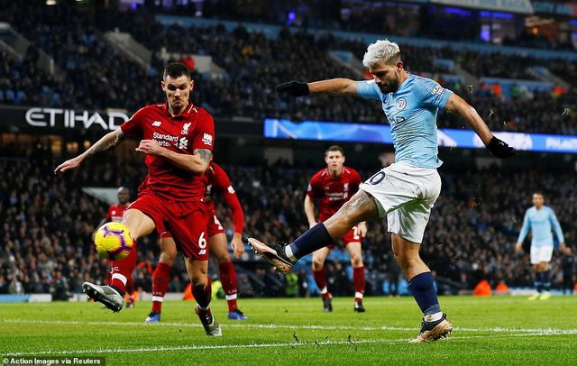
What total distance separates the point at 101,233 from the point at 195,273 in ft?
5.26

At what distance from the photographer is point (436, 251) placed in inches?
1490

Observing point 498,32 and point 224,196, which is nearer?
point 224,196

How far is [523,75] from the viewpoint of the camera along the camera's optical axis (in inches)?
2172

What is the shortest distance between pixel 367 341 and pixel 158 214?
2235 millimetres

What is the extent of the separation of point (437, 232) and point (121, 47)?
49.8ft

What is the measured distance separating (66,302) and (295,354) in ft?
60.4

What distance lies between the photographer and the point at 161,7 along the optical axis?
48.8m

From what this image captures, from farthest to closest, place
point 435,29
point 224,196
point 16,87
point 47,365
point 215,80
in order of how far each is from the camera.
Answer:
point 435,29, point 215,80, point 16,87, point 224,196, point 47,365

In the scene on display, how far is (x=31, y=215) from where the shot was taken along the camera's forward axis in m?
32.0

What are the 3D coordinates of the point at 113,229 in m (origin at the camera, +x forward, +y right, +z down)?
(8.24, -1.47, 0.39)

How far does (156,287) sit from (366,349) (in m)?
5.74

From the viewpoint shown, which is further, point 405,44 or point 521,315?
point 405,44

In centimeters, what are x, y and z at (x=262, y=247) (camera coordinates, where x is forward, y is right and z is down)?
(813, -21, 53)

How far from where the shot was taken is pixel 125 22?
141 ft

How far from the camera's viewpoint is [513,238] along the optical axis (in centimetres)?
4194

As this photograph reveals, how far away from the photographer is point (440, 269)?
35531mm

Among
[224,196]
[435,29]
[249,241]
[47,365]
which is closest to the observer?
[47,365]

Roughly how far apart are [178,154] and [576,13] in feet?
187

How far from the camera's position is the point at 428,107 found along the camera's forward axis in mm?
8562

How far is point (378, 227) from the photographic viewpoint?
37656mm

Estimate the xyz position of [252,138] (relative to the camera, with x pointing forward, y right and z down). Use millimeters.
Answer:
(38469, -1390, -1742)
